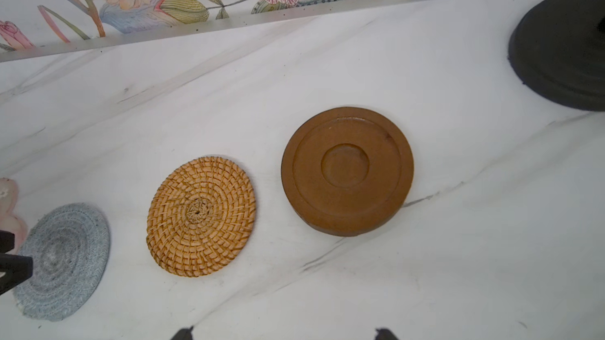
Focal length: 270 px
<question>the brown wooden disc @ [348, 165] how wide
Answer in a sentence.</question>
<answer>The estimated width of the brown wooden disc @ [348, 165] is 10.8 centimeters.</answer>
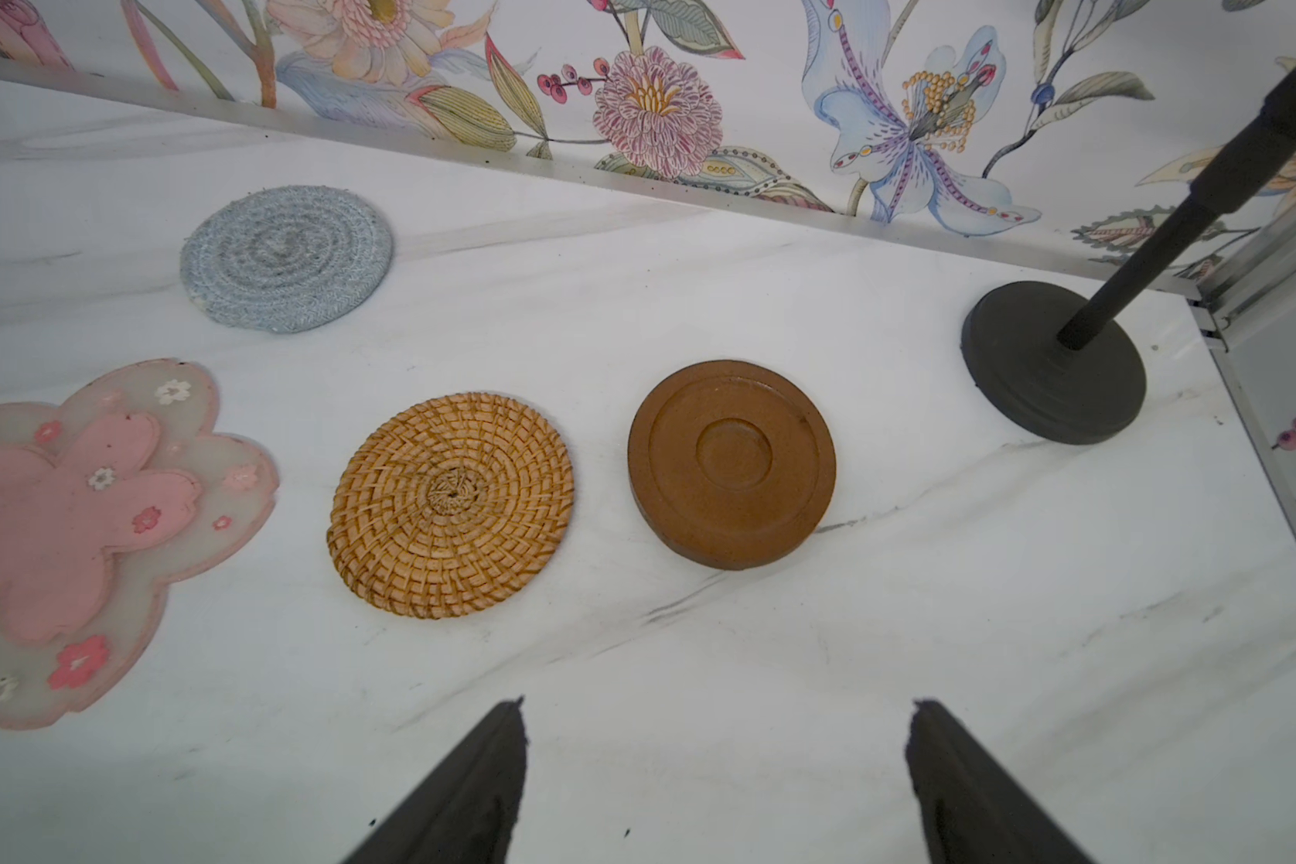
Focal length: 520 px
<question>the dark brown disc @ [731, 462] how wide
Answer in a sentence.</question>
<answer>The estimated width of the dark brown disc @ [731, 462] is 10.7 centimeters.</answer>
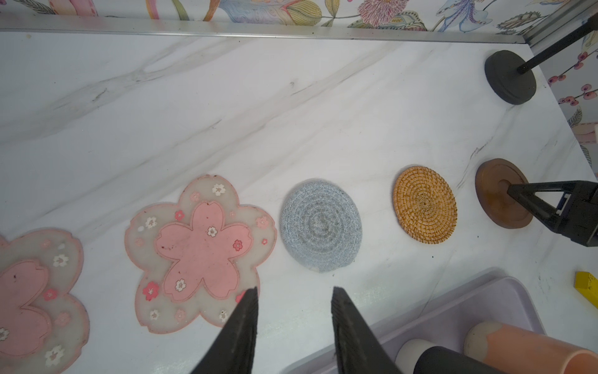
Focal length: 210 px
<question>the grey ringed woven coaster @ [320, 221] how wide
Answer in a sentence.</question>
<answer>The estimated width of the grey ringed woven coaster @ [320, 221] is 10.4 centimeters.</answer>
